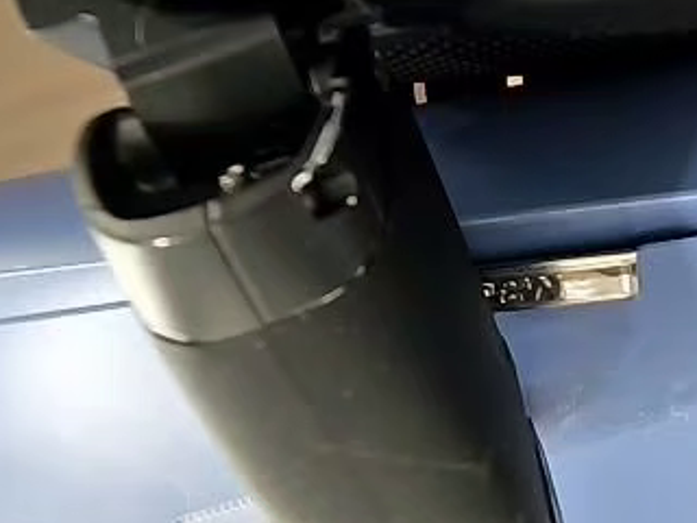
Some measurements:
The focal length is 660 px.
From where the picture was taken, point (101, 360) is about 11.1 centimetres away.
Seen from the camera, of point (563, 275) and point (630, 434) the further one is point (630, 434).
In camera coordinates, point (608, 11) has a depth of 6.2 centimetres.
